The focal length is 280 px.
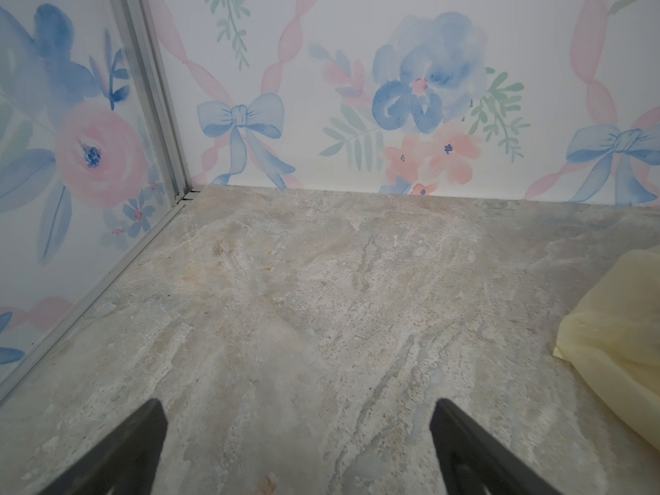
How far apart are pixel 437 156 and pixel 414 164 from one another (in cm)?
3.6

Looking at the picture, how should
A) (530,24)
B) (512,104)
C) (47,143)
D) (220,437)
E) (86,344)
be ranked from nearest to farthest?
(220,437), (86,344), (47,143), (530,24), (512,104)

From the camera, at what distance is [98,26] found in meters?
0.32

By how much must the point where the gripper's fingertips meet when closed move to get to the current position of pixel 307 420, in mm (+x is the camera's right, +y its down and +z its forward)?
(-5, 55, 90)

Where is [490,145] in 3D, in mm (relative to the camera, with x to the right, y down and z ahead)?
(241, -145, 454)

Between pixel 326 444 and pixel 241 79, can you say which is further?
pixel 241 79

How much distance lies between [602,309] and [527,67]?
322 mm

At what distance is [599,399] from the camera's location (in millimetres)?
212

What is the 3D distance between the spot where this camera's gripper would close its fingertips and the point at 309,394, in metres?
0.11

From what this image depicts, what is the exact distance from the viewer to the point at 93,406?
0.17 meters

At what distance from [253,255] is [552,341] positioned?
28.9 cm

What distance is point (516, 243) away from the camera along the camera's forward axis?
0.36 meters

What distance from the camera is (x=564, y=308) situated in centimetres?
28.1

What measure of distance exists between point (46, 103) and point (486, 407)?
46.9 cm

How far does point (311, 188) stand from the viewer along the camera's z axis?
0.49 m

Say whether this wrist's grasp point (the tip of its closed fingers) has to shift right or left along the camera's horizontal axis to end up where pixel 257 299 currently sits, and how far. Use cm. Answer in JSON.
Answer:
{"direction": "left", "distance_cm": 6.1}

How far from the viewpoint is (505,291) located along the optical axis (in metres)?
0.30

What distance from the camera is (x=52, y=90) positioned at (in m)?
0.27

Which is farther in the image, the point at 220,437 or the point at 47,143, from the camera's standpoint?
the point at 47,143

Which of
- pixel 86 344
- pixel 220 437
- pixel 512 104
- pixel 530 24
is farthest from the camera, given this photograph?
pixel 512 104

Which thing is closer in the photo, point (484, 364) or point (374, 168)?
point (484, 364)

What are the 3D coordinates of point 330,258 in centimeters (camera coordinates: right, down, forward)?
(-0.2, 1.3, 32.0)

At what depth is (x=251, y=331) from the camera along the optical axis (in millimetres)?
234

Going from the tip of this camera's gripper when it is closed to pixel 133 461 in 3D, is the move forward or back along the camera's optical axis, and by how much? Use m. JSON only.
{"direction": "back", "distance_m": 0.023}

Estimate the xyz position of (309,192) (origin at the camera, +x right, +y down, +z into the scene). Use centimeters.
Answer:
(-3.6, -8.1, 44.6)

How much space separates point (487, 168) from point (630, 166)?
19.8cm

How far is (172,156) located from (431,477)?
0.51 metres
